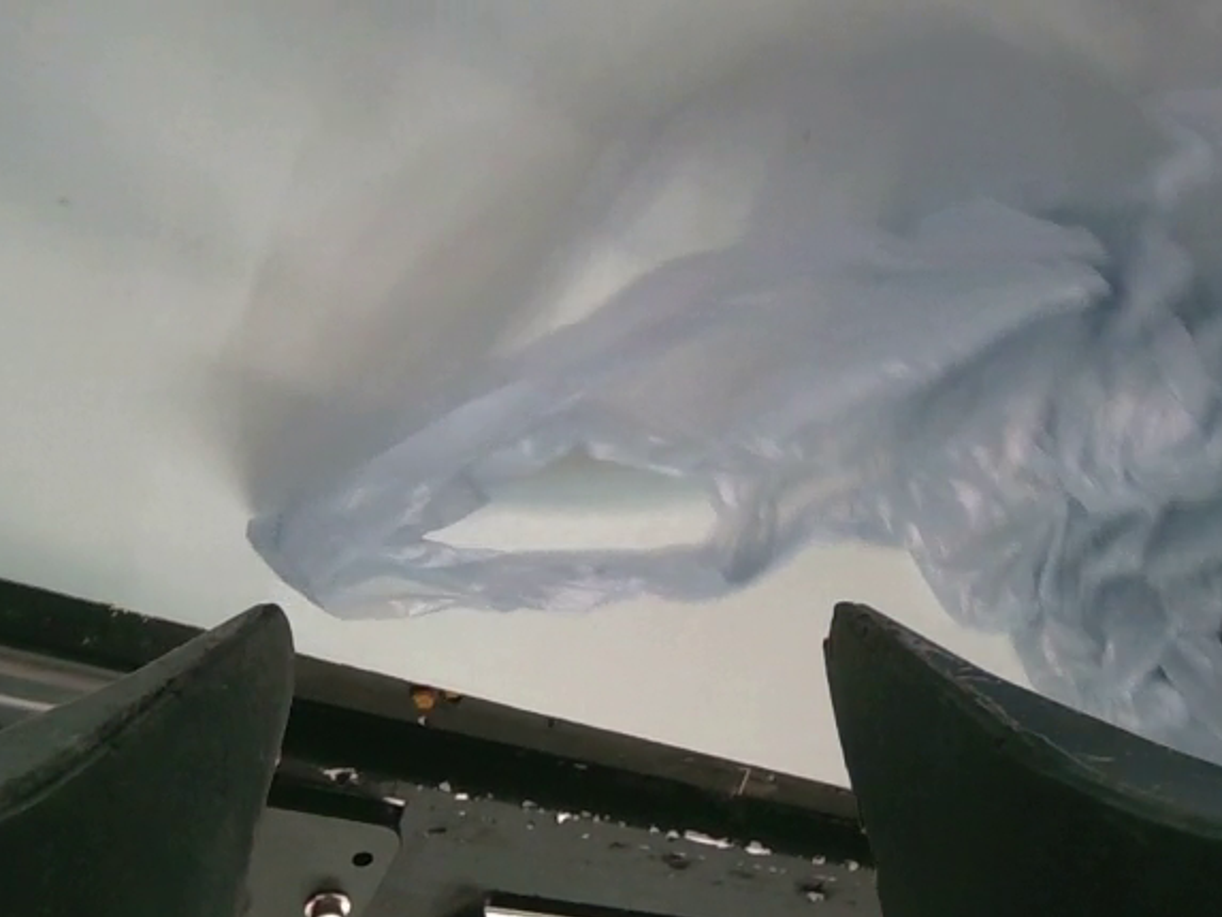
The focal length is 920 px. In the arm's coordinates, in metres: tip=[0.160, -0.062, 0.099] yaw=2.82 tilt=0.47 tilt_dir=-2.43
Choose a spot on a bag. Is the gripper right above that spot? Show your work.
Bag: pixel (986, 372)
Going straight down, the gripper lands at: (466, 422)
Gap right in the picture ≈ 0.145 m
Gap up in the picture ≈ 0.003 m
Picture right, in the arm's axes = (cos(yaw), sin(yaw)) = (cos(2.82), sin(2.82)) = (-0.949, 0.316)
Picture up, in the arm's axes = (-sin(yaw), cos(yaw)) = (-0.316, -0.949)
Move = gap right * picture right + gap up * picture up = 0.145 * (-0.949, 0.316) + 0.003 * (-0.316, -0.949) = (-0.139, 0.043) m
Goal = tip + move = (0.160, -0.062) + (-0.139, 0.043) = (0.021, -0.019) m
Length of the move = sqrt((-0.139)^2 + 0.043^2) = 0.145 m
Lined up (within 0.02 m)? 0.145 >= 0.02, so no
